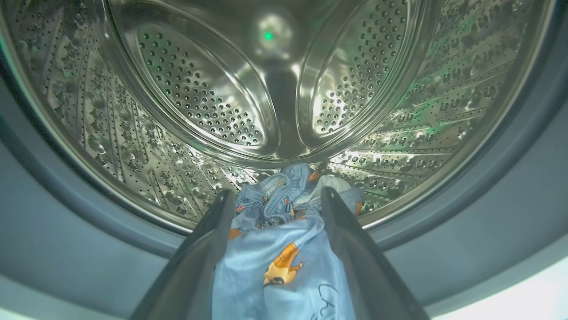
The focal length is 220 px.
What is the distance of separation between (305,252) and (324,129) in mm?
313

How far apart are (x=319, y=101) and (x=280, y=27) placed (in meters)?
0.15

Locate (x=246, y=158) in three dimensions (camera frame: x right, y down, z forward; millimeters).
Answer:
(-80, 12, 483)

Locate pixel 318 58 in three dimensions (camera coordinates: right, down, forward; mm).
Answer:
(63, -167, 386)

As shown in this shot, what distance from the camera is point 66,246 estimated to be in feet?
0.38

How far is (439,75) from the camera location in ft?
1.10

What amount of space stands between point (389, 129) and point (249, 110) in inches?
10.70

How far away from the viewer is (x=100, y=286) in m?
0.12

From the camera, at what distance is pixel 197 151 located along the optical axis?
0.45 metres

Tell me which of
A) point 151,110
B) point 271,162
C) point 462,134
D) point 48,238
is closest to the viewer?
point 48,238

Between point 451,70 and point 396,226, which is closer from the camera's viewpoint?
point 396,226

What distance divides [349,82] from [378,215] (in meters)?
0.28

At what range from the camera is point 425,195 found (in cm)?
20.0

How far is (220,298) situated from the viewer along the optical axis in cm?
16.0

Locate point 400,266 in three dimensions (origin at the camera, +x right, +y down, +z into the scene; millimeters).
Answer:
(96, 92, 175)

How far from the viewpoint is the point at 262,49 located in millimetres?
369

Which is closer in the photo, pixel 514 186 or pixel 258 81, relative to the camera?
pixel 514 186

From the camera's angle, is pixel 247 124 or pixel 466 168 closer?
pixel 466 168

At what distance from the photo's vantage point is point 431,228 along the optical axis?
18.1 centimetres

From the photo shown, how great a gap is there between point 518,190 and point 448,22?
0.975 ft

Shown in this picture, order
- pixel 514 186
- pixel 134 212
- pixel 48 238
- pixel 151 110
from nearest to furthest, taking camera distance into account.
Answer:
1. pixel 48 238
2. pixel 514 186
3. pixel 134 212
4. pixel 151 110

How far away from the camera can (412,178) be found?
32.7 centimetres

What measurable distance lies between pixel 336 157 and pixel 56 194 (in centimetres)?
42.2
